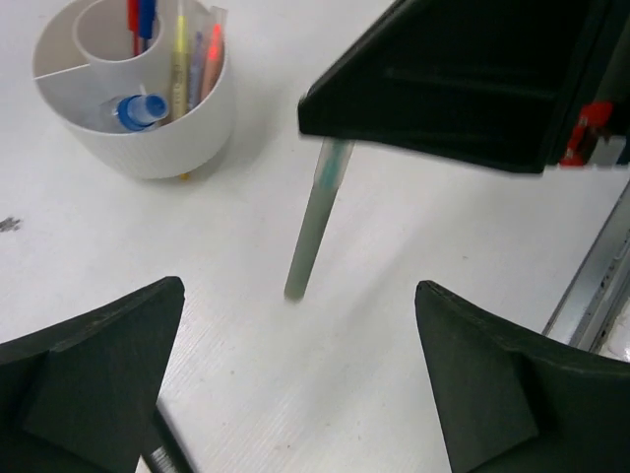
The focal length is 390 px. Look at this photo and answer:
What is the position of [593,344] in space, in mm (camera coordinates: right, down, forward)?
(256, 93, 345)

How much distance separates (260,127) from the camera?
390 mm

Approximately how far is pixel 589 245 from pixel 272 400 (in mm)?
334

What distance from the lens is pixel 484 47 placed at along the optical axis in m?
0.102

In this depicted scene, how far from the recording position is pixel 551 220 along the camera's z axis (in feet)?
1.239

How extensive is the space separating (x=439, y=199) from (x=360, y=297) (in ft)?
0.415

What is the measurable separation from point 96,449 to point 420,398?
11.12 inches

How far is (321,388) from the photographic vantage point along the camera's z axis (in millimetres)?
319

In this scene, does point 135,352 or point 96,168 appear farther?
point 96,168

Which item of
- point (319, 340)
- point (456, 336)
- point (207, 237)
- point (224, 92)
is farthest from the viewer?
point (207, 237)

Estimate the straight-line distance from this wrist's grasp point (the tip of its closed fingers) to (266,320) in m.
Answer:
0.193

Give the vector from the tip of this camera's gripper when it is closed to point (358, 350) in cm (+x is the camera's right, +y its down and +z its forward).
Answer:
(4.6, 7.5, 18.0)

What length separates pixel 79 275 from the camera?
335 mm

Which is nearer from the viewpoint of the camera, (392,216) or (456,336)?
(456,336)

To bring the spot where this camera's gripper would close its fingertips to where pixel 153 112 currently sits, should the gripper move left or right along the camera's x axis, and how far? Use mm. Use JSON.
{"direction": "left", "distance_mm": 97}

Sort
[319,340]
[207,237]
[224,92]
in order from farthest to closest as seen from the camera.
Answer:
1. [207,237]
2. [319,340]
3. [224,92]

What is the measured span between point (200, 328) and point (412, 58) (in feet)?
0.923

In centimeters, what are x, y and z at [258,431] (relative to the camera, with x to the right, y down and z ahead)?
(-4.2, 15.1, 30.6)

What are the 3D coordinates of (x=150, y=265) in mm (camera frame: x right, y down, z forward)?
(-143, 20, 341)

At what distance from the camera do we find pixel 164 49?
11.16 inches

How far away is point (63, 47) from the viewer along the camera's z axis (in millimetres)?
300

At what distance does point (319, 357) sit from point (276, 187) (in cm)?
16.2

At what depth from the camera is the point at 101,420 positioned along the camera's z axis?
9.4 centimetres

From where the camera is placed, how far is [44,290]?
0.329m

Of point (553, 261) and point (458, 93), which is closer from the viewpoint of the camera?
point (458, 93)

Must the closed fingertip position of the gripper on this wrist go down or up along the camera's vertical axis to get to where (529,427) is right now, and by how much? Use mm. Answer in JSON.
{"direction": "down", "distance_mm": 18}

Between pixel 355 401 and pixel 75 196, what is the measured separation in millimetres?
314
